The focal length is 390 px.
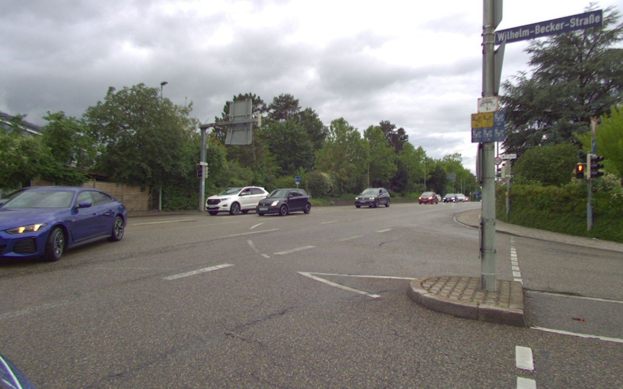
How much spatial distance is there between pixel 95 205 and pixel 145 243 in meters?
1.51

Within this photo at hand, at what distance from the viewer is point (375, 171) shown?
5965 cm

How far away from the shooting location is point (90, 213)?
9.46 meters

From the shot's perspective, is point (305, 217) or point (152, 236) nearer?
point (152, 236)

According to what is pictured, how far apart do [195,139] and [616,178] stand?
27467 mm

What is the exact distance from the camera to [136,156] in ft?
80.7

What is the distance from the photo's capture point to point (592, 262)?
845cm

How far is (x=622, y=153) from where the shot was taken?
16.7 metres

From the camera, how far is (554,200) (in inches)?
621

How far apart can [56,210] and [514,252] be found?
10561mm

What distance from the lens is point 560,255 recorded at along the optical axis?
9331 mm

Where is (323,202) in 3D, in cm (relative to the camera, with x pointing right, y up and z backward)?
(133, -85, -4292)

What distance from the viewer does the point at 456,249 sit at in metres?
9.83

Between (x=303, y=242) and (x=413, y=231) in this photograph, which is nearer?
(x=303, y=242)

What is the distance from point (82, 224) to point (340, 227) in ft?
27.6

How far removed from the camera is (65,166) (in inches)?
907

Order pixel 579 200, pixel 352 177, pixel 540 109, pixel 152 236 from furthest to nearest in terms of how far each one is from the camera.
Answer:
pixel 352 177, pixel 540 109, pixel 579 200, pixel 152 236

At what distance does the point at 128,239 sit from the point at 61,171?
13660 mm

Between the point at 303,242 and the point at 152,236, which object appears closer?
the point at 303,242

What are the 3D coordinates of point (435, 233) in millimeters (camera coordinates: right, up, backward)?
(4261, -1308, -13353)

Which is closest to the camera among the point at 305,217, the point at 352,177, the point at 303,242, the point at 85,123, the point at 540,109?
the point at 303,242

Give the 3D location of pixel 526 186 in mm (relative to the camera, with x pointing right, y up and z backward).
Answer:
(9664, 351, -17201)

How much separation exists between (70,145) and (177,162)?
637cm
